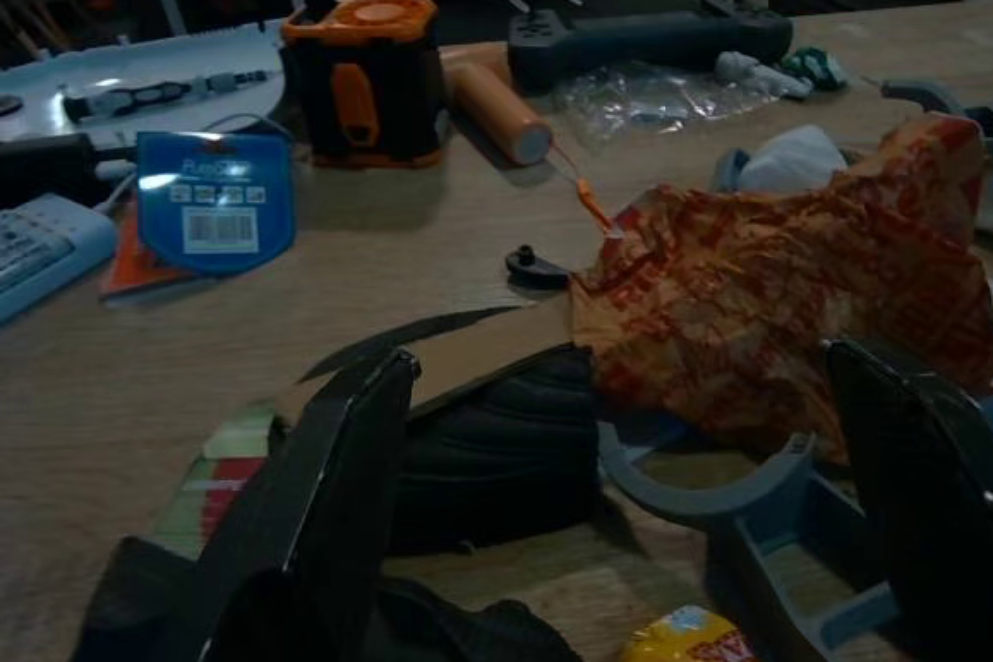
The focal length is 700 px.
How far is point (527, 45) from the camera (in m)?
0.48
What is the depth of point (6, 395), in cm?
28.9
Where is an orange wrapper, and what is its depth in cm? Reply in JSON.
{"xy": [704, 309], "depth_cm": 24.0}
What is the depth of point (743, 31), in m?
0.50
